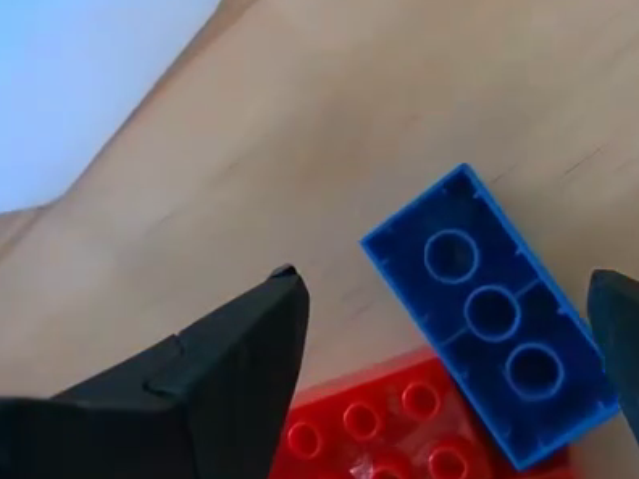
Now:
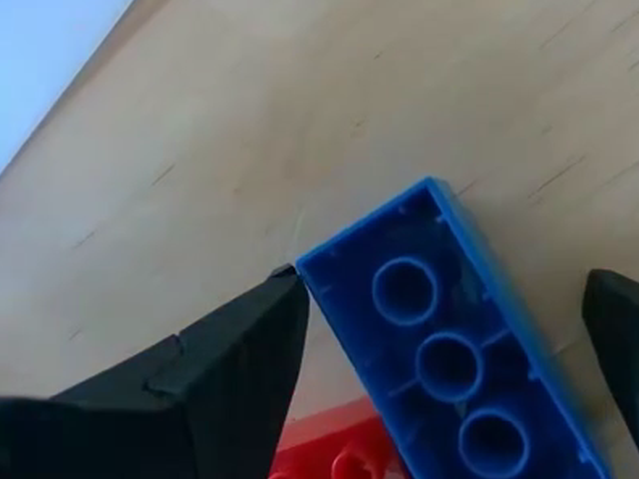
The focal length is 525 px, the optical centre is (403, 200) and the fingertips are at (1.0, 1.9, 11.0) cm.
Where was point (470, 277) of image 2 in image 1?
[505, 240]
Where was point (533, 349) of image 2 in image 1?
[559, 292]
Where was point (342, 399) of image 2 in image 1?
[407, 346]
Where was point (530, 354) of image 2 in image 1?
[557, 294]
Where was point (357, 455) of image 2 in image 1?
[424, 385]
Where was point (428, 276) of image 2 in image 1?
[469, 243]
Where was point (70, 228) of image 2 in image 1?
[153, 209]
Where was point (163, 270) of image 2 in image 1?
[239, 244]
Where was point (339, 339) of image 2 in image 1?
[401, 300]
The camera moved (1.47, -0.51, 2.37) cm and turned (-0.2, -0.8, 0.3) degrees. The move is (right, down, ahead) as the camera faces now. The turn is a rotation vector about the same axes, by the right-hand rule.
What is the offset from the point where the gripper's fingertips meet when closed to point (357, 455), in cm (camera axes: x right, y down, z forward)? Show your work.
In image 1: (424, 385)
Lens distortion: small
Without the rotation = (424, 385) rotated by (0.2, 0.8, -0.3) degrees = (432, 383)
Parallax in x = 432 − 357 = 75 px
Pixels from centre = 432 − 403 = 29 px
Depth = (focal length × move right − pixels from centre × move ahead) / parallax = (525 × 1.47 − 29 × 2.37) / 75 = (771.75 − 68.73) / 75 = 703.02 / 75 = 9.4 cm
Right of the camera = (x − centre x) × depth / focal length = (357 − 403) × 9.4 / 525 = -0.8 cm
Down from the camera = (y − centre y) × depth / focal length = (455 − 200) × 9.4 / 525 = 4.6 cm
From the fingertips = (right, down, depth) − fingertips = (-0.8, 4.6, 9.4) − (1.0, 1.9, 11.0) = (-1.8, 2.7, -1.6) cm
Between the fingers? no
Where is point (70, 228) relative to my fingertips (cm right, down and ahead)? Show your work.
In image 1: (153, 209)
Lens distortion: small
Without the rotation = (153, 209) rotated by (0.2, 0.8, -0.3) degrees = (162, 208)
Parallax in x = 162 − 70 = 92 px
Pixels from centre = 162 − 403 = -241 px
Depth = (focal length × move right − pixels from centre × move ahead) / parallax = (525 × 1.47 − (-241) × 2.37) / 92 = (771.75 − (-571.17)) / 92 = 1342.92 / 92 = 14.6 cm
Right of the camera = (x − centre x) × depth / focal length = (70 − 403) × 14.6 / 525 = -9.3 cm
Down from the camera = (y − centre y) × depth / focal length = (228 − 200) × 14.6 / 525 = 0.8 cm
From the fingertips = (right, down, depth) − fingertips = (-9.3, 0.8, 14.6) − (1.0, 1.9, 11.0) = (-10.3, -1.1, 3.6) cm
Between the fingers? no
